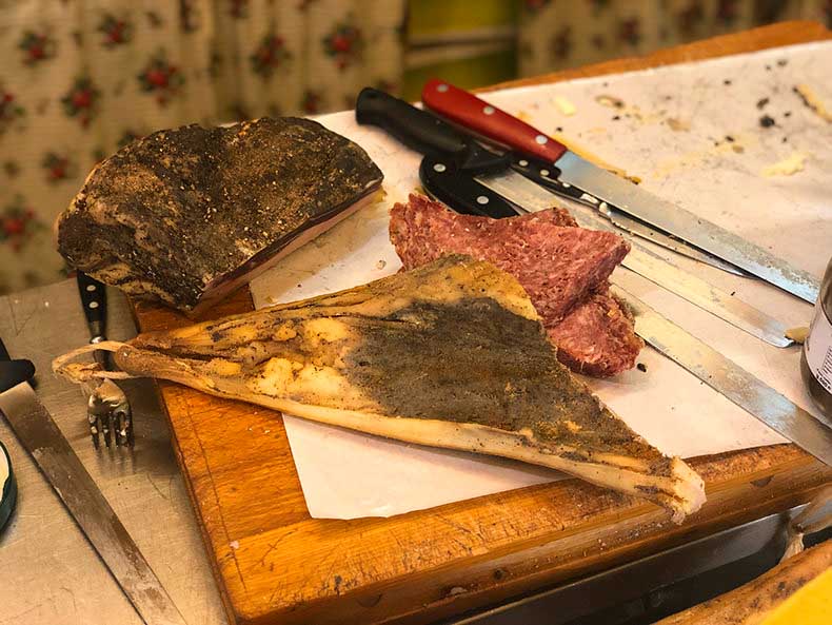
the pink meat slice at (539, 271) overall length (mm): 180
the knife with red handle at (615, 190) camera distance (mm): 1039
d(the knife with red handle at (615, 190), the pink meat slice at (539, 271)) (mm): 162
direct distance the metal fork at (105, 392)–the knife with black handle at (546, 199) (mm): 354
